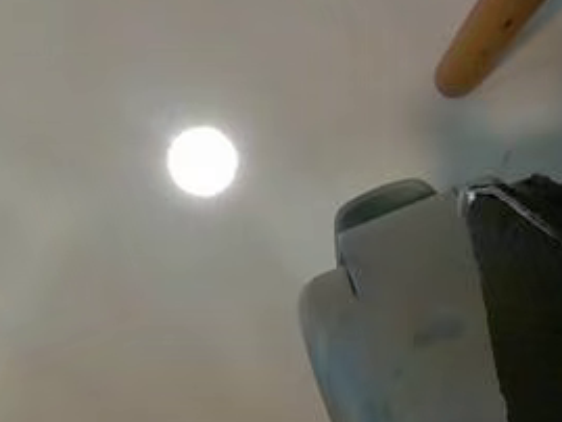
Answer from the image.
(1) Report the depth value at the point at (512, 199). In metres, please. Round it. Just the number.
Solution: 0.10
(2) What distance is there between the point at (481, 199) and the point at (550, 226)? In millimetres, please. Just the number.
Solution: 18
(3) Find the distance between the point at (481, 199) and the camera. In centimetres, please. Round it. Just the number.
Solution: 11
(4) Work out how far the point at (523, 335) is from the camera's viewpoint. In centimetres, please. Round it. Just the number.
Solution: 10
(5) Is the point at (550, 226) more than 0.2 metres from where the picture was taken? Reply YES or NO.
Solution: NO.
